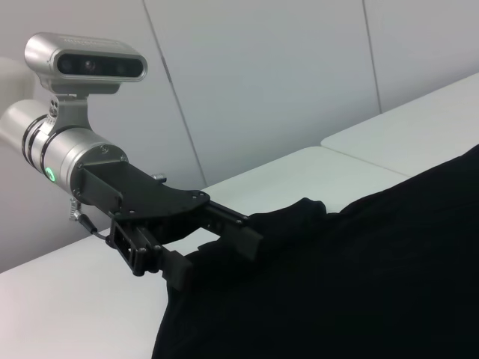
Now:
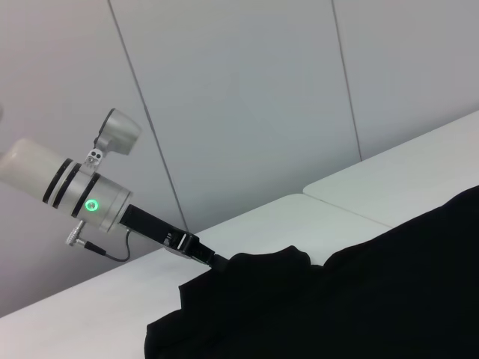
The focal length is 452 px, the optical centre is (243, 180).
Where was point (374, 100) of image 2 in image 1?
[396, 51]
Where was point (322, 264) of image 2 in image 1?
[338, 211]
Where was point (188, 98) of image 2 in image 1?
[205, 48]
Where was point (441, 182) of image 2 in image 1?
[461, 133]
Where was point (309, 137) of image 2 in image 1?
[328, 89]
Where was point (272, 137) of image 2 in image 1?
[290, 90]
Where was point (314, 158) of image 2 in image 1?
[333, 111]
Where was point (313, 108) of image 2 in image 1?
[333, 58]
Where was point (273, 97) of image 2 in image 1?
[292, 47]
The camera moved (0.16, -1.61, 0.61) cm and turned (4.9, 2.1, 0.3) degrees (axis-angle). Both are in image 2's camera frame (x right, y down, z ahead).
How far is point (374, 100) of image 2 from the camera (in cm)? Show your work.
In image 1: (396, 51)
Lens distortion: small
Without the rotation = (396, 51) rotated by (-4.9, -2.1, -0.3) degrees = (374, 92)
Parallax in y = 92 - 100 = -8 px, too small to triangulate
Estimated depth ~ 93.0 cm
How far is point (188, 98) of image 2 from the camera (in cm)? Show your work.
In image 1: (205, 48)
Lens distortion: small
Without the rotation = (205, 48) rotated by (-4.9, -2.1, -0.3) degrees = (189, 89)
Parallax in y = 89 - 98 = -9 px, too small to triangulate
Estimated depth ~ 82.7 cm
